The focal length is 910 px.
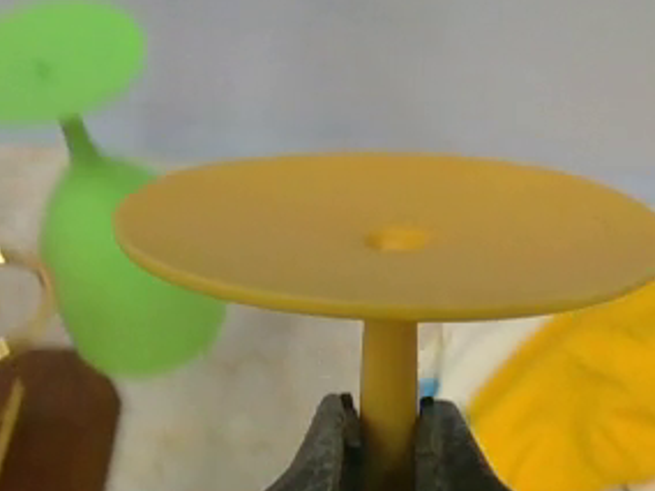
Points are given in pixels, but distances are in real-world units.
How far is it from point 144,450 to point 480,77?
0.31 metres

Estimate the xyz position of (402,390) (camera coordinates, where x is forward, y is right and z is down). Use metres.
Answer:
(0.125, 0.011, 0.020)

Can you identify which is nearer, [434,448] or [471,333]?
[434,448]

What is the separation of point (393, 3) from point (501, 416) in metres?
0.26

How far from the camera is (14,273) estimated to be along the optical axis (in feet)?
2.04

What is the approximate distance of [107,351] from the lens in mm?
442

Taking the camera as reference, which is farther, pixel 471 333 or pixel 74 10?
pixel 471 333

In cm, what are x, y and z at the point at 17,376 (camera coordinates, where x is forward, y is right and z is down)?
(55.9, -18.4, 7.9)

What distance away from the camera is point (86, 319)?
1.410ft

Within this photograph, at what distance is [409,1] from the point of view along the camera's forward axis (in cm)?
55.0

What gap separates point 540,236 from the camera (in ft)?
0.39

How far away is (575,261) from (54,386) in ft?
1.62

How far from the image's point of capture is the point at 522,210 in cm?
12.8

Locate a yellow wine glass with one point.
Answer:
[390,238]

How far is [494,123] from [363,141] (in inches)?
3.86

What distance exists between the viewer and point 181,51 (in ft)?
2.06

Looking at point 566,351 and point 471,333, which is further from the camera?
point 471,333

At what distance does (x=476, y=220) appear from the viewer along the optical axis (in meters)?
0.12
